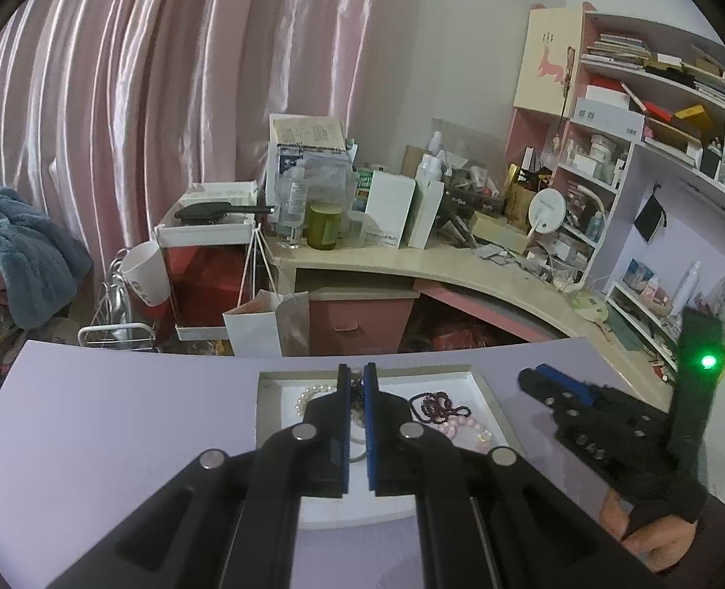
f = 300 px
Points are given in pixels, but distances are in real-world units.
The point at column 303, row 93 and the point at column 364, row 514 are 101.4 cm apart.
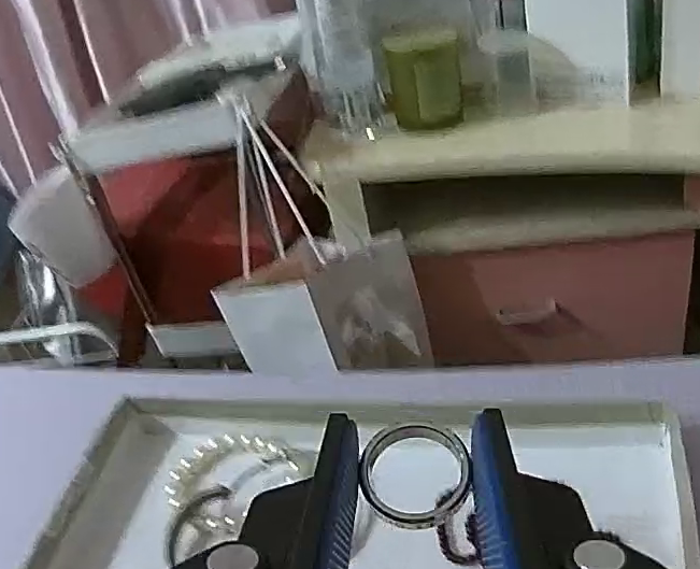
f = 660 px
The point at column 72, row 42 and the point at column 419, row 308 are 70.7 cm apart.
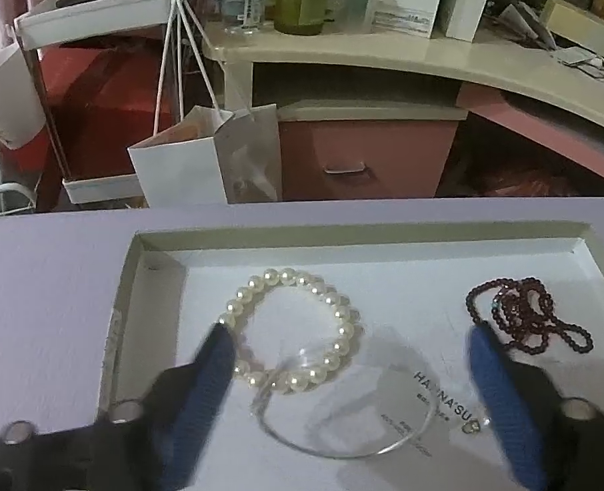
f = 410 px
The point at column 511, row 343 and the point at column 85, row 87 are 57.7 cm apart.
